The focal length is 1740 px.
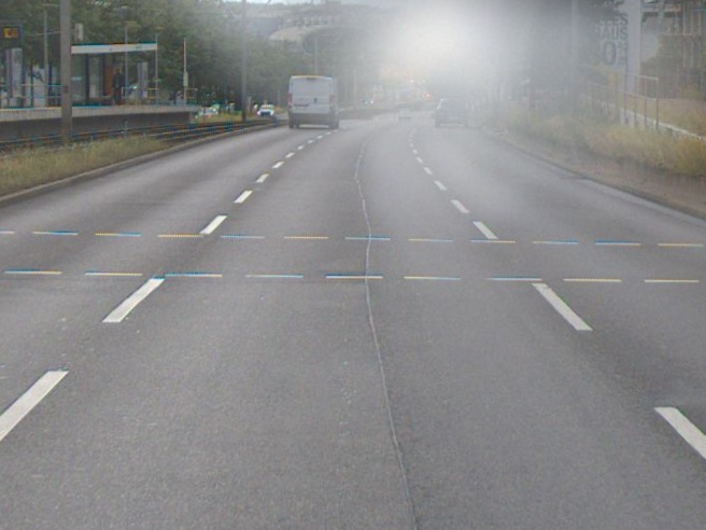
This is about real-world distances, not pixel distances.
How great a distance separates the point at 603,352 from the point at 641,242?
27.6 ft

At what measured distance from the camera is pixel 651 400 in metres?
9.01

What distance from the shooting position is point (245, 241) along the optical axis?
60.4ft

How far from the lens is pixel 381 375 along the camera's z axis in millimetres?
9748

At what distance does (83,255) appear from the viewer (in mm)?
16899

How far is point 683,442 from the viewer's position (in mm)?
7992

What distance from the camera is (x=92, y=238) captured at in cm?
1873

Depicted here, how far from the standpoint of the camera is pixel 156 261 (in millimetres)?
16380

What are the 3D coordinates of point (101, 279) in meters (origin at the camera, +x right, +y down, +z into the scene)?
(-2.11, 0.11, 14.66)

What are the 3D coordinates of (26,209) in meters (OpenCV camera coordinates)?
(-4.28, -0.69, 22.79)

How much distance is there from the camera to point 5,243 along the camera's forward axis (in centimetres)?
1784

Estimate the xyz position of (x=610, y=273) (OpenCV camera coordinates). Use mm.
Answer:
(2318, 67, 15643)

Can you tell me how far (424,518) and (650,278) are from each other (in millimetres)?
8858

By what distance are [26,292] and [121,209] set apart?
9.52 m

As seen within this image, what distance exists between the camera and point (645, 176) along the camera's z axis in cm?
3164

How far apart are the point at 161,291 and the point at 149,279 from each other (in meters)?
1.12

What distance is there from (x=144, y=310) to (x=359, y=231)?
24.6 feet
